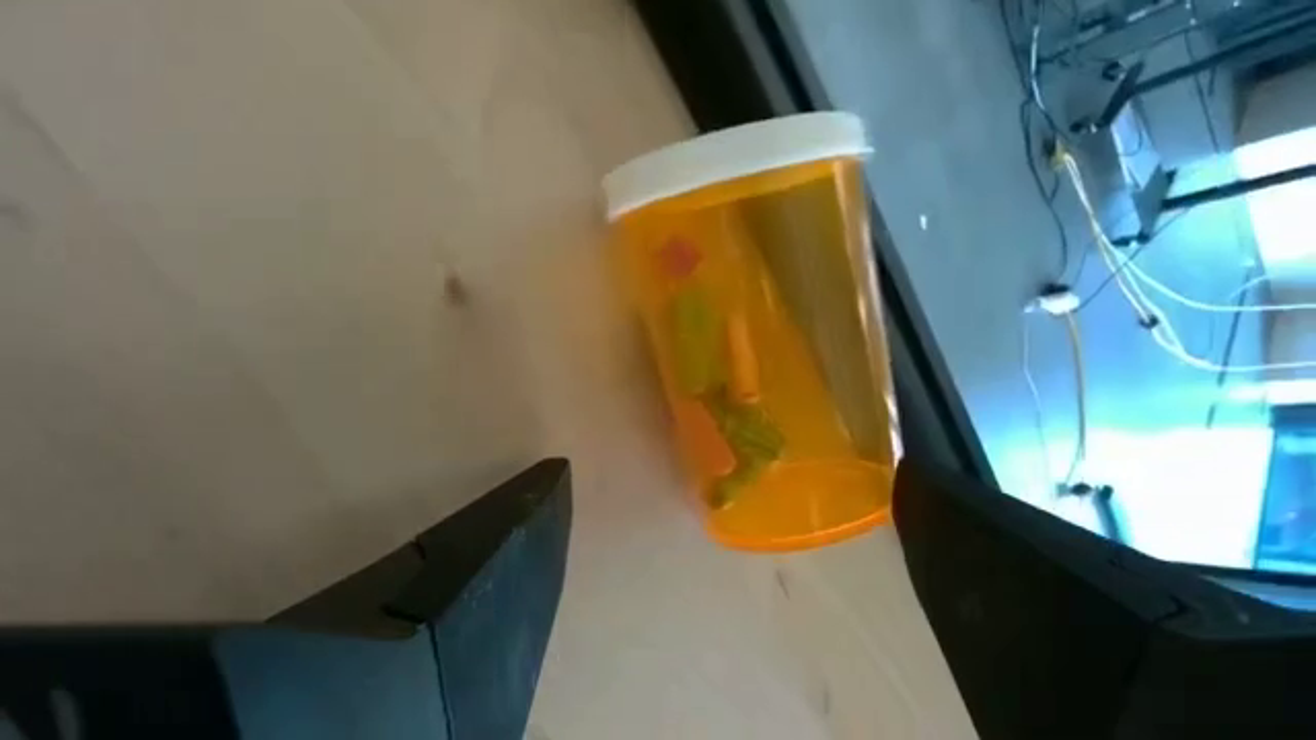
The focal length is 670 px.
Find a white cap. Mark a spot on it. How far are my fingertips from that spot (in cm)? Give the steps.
Where the fingertips would meet: at (725, 492), depth ≈ 11.0 cm
White cap: at (755, 146), depth ≈ 10.2 cm
Forward = object depth − fingertip depth = 10.2 − 11.0 = -0.8 cm
Right of the fingertips ≈ 0.4 cm
Down from the fingertips ≈ -5.4 cm
Total distance = √(forward² + right² + down²) = √((-0.8)² + 0.4² + (-5.4)²) = 5.5 cm
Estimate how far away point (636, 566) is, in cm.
13.2
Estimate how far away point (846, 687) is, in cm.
17.7
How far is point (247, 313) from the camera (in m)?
0.089
